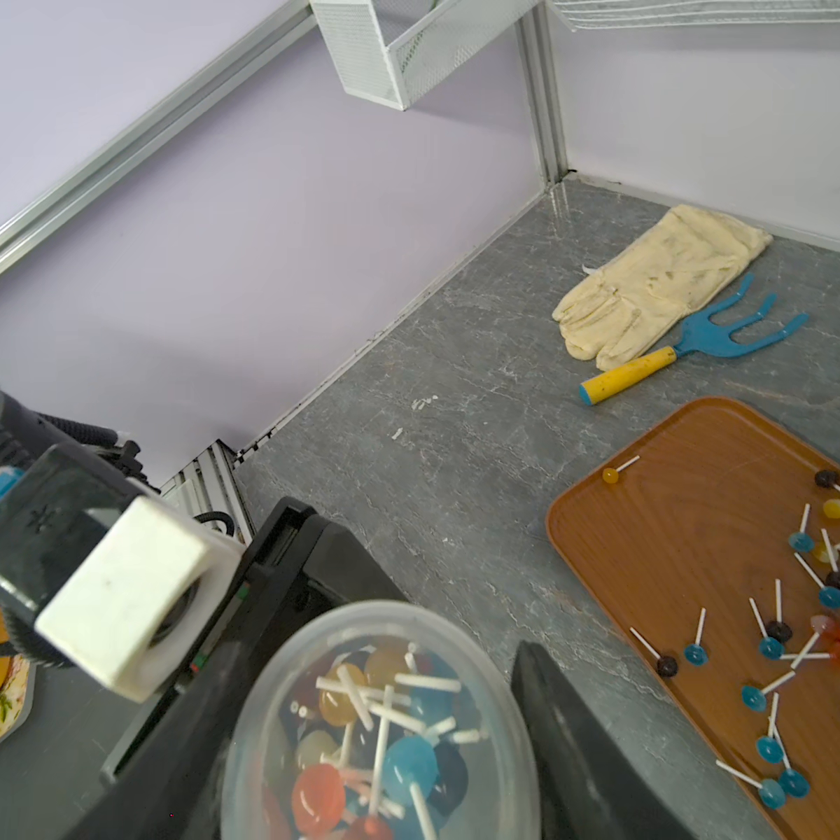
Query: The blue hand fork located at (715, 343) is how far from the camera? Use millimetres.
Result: Approximately 501 millimetres
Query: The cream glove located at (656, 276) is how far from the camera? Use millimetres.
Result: Approximately 577 millimetres
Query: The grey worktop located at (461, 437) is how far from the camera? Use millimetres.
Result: Approximately 581 millimetres
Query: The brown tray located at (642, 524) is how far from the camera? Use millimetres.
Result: Approximately 437 millimetres
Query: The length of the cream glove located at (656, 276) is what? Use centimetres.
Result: Approximately 25.0 centimetres
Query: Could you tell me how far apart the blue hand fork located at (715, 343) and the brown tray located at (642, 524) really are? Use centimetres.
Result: Approximately 21.0 centimetres
